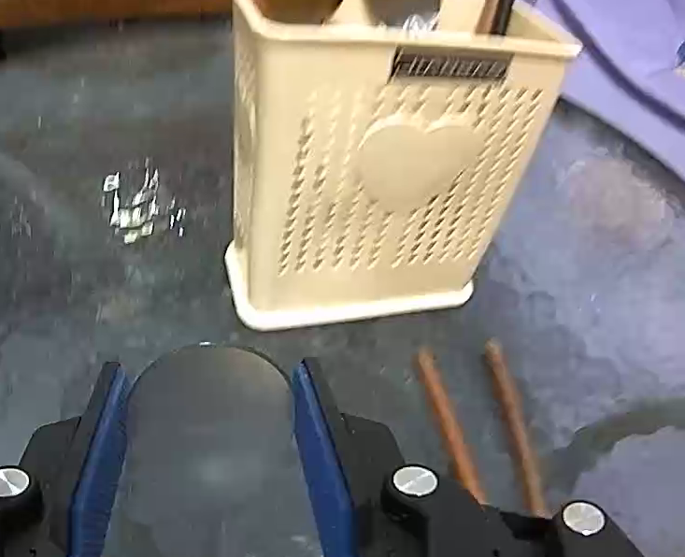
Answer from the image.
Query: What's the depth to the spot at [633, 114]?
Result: Approx. 72.4 cm.
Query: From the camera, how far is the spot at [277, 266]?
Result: Approx. 26.1 cm.
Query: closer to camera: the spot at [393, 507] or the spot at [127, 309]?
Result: The spot at [393, 507].
